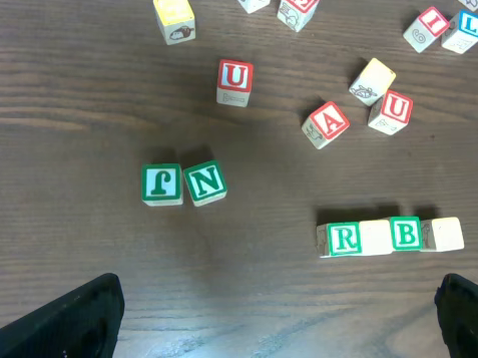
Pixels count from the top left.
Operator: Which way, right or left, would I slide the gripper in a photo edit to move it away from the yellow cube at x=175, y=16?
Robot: right
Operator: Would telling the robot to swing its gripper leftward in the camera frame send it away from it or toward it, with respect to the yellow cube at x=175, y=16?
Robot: toward it
